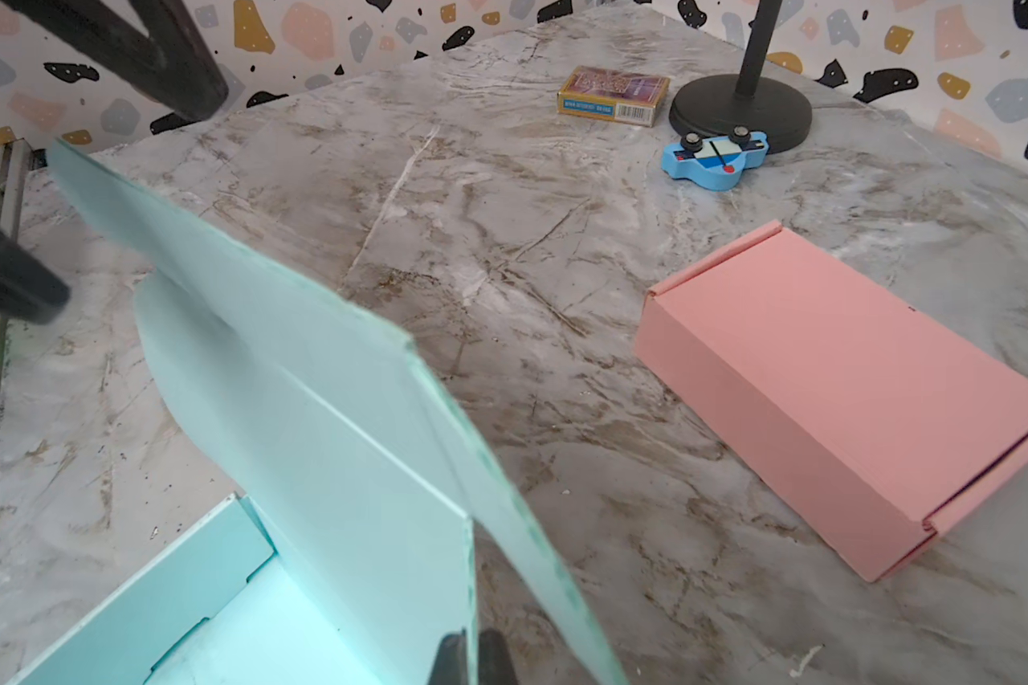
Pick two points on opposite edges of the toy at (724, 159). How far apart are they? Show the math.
True span ≈ 8.0 cm
Opposite edges: (662, 166), (766, 155)
Span in the image = √((766 - 662)² + (166 - 155)²) = 105 px
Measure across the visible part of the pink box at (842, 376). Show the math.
True span ≈ 11.0 cm
Opposite edges: (752, 468), (911, 307)
Span in the image = √((911 - 752)² + (468 - 307)²) = 226 px
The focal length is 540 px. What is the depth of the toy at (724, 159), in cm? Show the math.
Distance from the camera = focal length · true span / span in the image = 540 · 8.0 / 105 = 41.1 cm
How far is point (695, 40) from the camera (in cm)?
59.9
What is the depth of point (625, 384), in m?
0.303
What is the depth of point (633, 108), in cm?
47.8
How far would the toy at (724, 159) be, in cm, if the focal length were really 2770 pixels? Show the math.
Distance from the camera = focal length · true span / span in the image = 2770 · 8.0 / 105 = 211.0 cm
